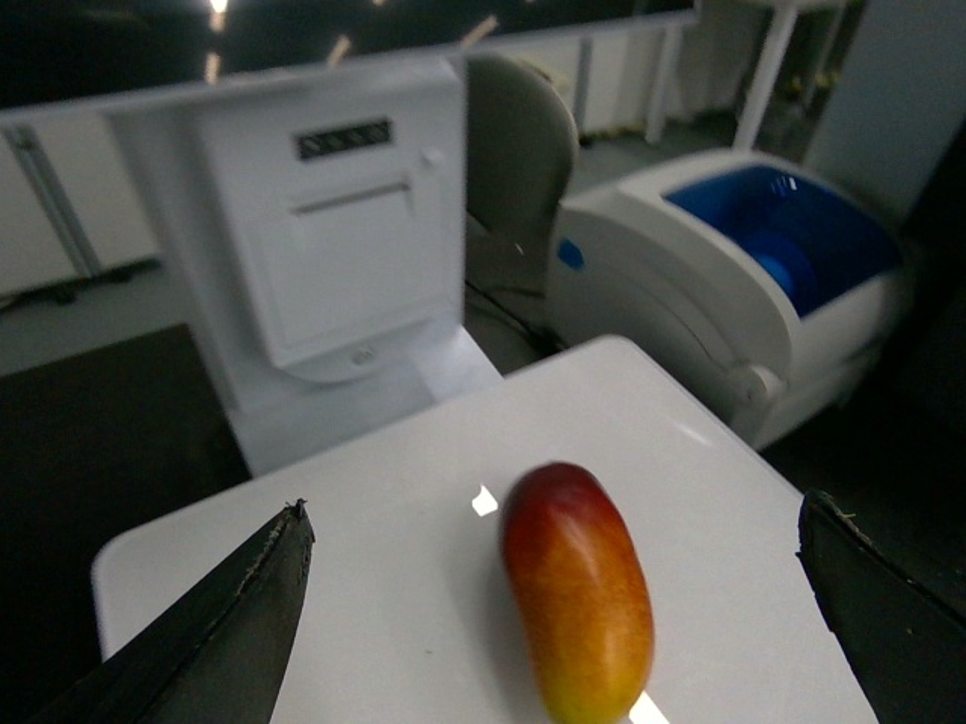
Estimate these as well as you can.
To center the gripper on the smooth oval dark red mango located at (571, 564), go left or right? right
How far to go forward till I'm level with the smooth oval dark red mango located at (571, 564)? roughly 4.1 inches
